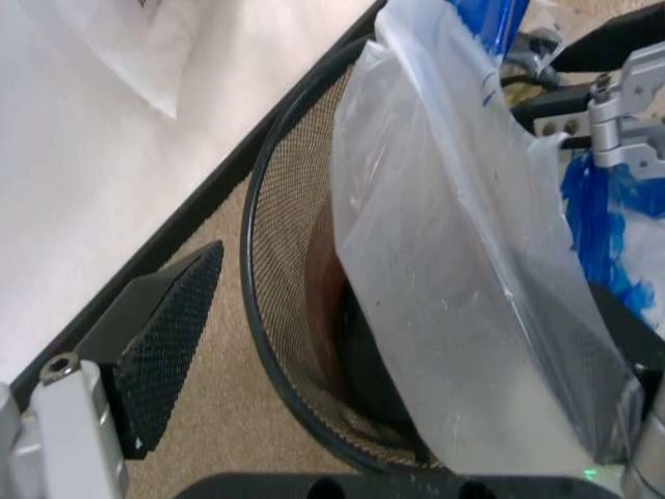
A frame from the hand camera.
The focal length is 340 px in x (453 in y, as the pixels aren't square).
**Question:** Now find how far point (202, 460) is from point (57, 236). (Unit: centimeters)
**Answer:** about 28.7 cm

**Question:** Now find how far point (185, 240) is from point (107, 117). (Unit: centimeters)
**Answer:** about 20.4 cm

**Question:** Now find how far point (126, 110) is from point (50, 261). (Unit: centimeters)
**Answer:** about 18.6 cm

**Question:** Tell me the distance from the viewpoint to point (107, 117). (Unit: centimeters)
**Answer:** about 37.9 cm

